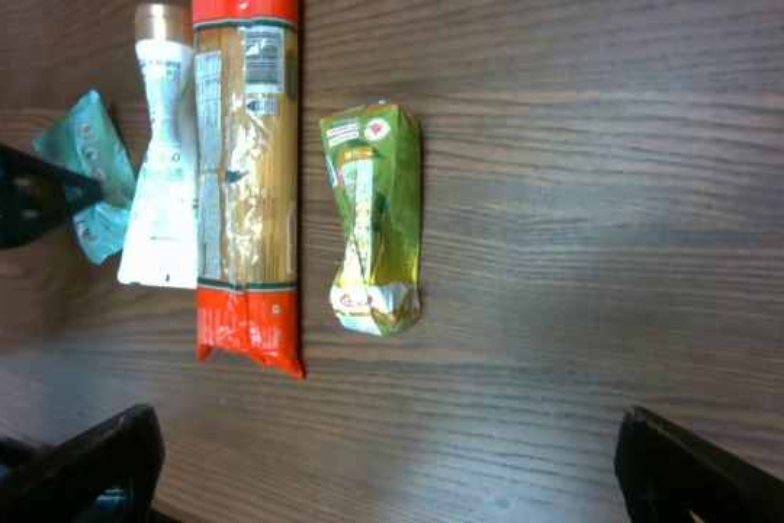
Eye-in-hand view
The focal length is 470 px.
An arrow in the image starts at the green packet @ x=369, y=132 and ends at the gold cap @ x=163, y=21. Ignoring vertical movement, which way does it point, left or right? Format: JSON
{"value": "left"}
In the camera's view, should the gripper head right or left to get from the green packet @ x=369, y=132 to the gold cap @ x=163, y=21? Format: JSON
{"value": "left"}
